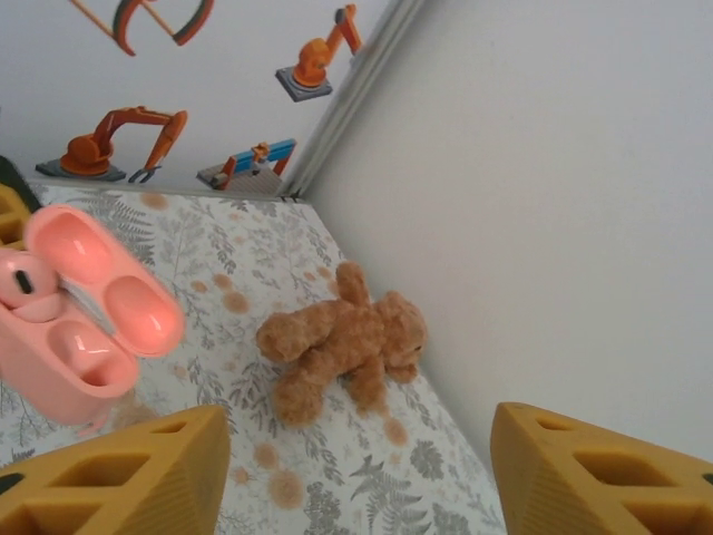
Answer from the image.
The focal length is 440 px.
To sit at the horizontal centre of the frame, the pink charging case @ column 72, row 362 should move right.
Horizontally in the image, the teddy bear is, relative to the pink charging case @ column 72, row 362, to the right.
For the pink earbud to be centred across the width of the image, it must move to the right.
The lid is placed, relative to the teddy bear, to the left in this shot.
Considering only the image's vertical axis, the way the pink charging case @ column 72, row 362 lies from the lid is down.
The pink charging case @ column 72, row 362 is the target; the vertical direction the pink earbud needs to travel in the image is down.
